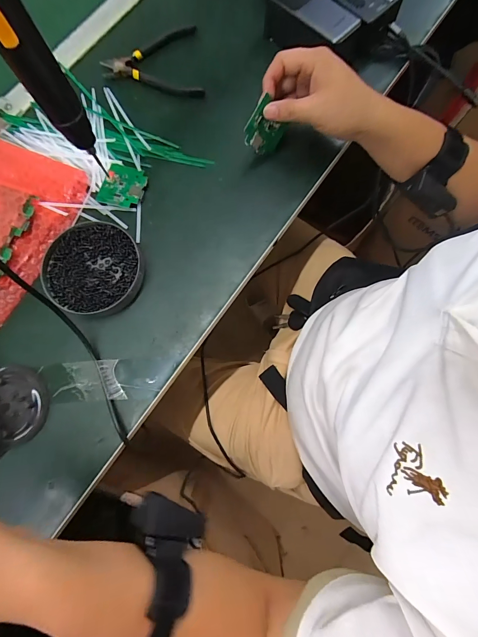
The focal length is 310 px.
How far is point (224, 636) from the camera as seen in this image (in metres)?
0.27

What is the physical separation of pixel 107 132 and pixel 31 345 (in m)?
0.30

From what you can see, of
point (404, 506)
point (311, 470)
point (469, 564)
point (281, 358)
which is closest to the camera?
point (469, 564)

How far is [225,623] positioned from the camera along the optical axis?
27.8 centimetres

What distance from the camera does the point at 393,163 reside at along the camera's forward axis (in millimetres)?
392

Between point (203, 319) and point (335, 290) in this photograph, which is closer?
point (203, 319)

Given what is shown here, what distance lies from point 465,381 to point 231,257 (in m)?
0.27

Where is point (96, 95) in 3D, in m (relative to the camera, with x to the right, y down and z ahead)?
(-0.204, -0.320, 0.446)

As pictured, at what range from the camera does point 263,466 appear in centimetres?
49.1

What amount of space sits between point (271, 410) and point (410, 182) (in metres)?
0.37

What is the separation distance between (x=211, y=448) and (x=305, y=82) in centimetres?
54.1

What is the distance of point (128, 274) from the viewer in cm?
36.7

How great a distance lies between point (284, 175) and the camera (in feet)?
1.33

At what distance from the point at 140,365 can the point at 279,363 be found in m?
0.23

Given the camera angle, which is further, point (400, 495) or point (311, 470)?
point (311, 470)

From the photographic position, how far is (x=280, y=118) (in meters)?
0.36

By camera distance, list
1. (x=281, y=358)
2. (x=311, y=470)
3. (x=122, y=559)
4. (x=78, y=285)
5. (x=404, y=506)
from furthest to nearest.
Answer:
1. (x=281, y=358)
2. (x=311, y=470)
3. (x=78, y=285)
4. (x=122, y=559)
5. (x=404, y=506)

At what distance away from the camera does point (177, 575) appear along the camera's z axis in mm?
262

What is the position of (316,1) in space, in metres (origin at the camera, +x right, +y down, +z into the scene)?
(0.101, -0.417, 0.409)

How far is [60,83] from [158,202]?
157 millimetres

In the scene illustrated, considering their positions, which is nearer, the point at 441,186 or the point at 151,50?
the point at 441,186

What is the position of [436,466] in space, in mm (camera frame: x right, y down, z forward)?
(126, 94, 199)

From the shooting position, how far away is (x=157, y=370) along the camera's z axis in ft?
1.18
